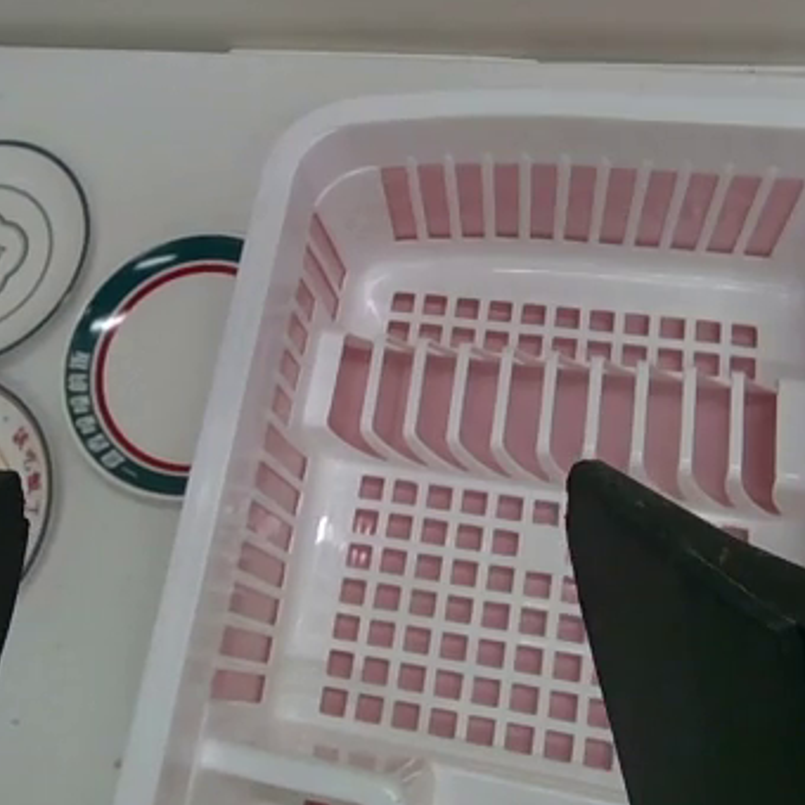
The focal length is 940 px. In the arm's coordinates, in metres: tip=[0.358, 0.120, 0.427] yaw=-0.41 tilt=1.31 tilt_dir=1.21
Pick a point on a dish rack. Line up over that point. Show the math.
Dish rack: at (498, 287)
Where the gripper would land: (455, 696)
Offset right in the picture ~ 0.042 m
Offset up in the picture ~ 0.234 m
Picture right, in the arm's axes = (cos(yaw), sin(yaw)) = (cos(-0.41), sin(-0.41)) = (0.917, -0.399)
Picture up, in the arm's axes = (-sin(yaw), cos(yaw)) = (0.399, 0.917)
Move = offset right * picture right + offset up * picture up = 0.042 * (0.917, -0.399) + 0.234 * (0.399, 0.917) = (0.132, 0.198) m
New position = tip + move = (0.358, 0.120) + (0.132, 0.198) = (0.490, 0.318) m
Length of the move = sqrt(0.132**2 + 0.198**2) = 0.238 m
Lined up before moving (within 0.02 m)? 0.238 >= 0.02, so no
